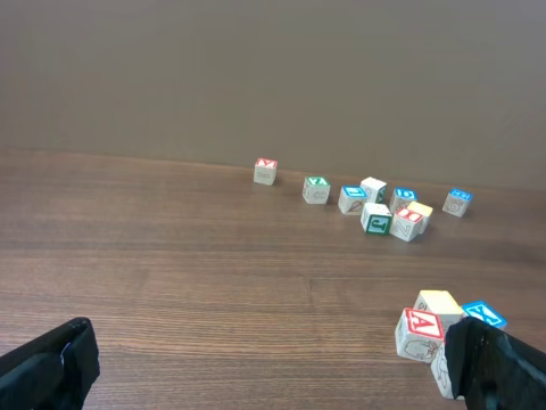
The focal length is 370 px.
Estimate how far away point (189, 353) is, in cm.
28.7
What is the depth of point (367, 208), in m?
0.480
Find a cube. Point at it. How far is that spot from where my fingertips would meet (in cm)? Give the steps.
Where the fingertips would meet: pixel (276, 336), depth ≈ 9.5 cm
Cube: pixel (418, 334), depth ≈ 29.7 cm
Ahead = object depth − fingertip depth = 29.7 − 9.5 = 20.2 cm
Right of the fingertips ≈ 11.2 cm
Down from the fingertips ≈ 7.0 cm
Total distance = √(ahead² + right² + down²) = √(20.2² + 11.2² + 7.0²) = 24.1 cm
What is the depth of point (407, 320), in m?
0.307
